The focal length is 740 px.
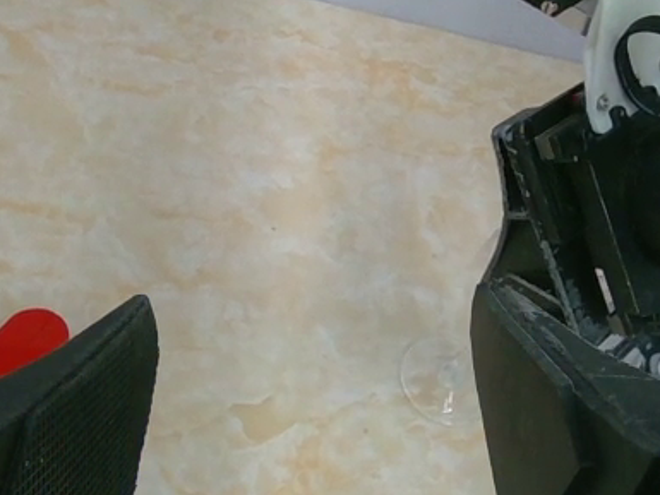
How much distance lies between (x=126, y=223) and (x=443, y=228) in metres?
0.254

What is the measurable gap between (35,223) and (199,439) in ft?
0.629

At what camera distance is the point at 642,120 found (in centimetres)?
26.8

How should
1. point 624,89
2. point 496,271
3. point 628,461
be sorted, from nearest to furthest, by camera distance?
point 628,461 < point 624,89 < point 496,271

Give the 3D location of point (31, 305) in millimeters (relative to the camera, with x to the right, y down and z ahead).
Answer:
(-192, 37, 477)

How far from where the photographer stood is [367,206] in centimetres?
60.6

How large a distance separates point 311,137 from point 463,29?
261mm

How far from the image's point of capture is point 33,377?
100 millimetres

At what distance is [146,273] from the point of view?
20.23 inches

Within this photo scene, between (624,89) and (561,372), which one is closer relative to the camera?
(561,372)

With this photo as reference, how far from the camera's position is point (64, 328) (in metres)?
0.441

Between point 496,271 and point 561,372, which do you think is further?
point 496,271

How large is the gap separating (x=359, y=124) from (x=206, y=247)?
0.660ft

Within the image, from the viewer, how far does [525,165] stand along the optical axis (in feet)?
0.902

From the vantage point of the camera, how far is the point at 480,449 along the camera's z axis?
505 mm

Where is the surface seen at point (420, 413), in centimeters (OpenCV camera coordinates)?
(6.2, 11.2, 50.8)

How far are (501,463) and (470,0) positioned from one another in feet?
2.312

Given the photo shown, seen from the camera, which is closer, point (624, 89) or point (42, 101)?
point (624, 89)

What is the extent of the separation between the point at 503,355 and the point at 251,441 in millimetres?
363

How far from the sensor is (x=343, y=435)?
0.484 m

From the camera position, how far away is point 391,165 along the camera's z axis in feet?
2.109

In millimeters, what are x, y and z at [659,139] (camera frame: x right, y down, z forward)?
(117, -38, 261)

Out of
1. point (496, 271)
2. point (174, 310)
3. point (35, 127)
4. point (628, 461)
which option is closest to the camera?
point (628, 461)
